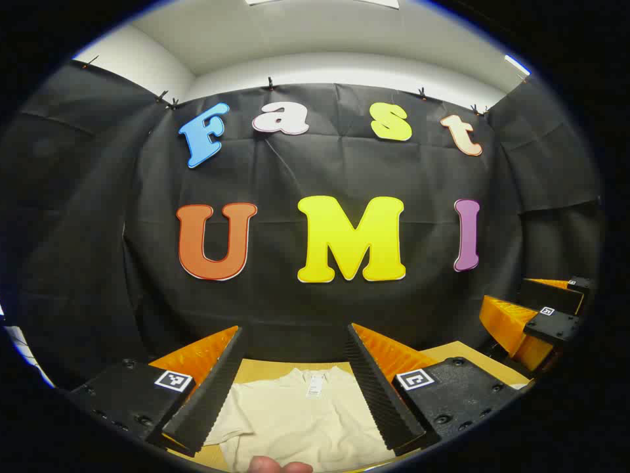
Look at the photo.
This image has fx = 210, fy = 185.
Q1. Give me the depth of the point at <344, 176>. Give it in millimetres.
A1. 637 millimetres, roughly.

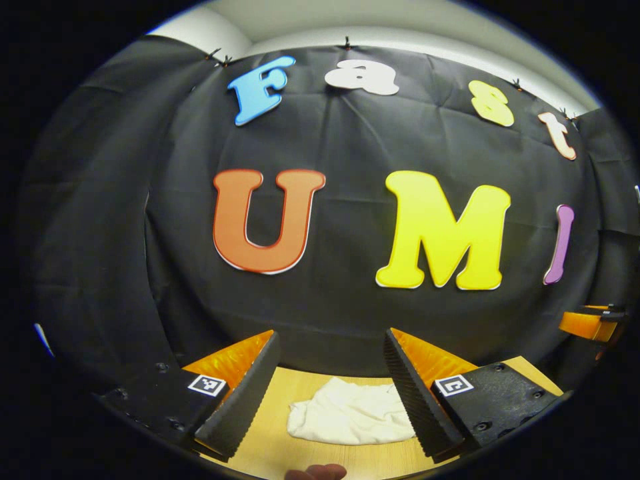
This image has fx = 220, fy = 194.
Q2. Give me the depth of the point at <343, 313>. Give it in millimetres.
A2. 500 millimetres, roughly.

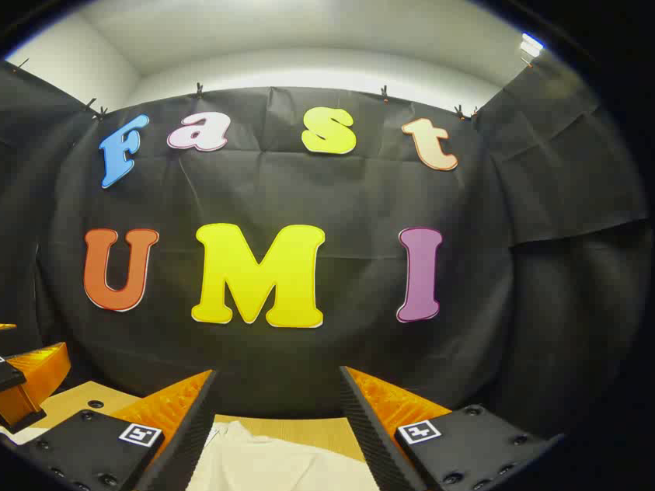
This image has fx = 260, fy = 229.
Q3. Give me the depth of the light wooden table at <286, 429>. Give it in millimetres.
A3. 495 millimetres, roughly.

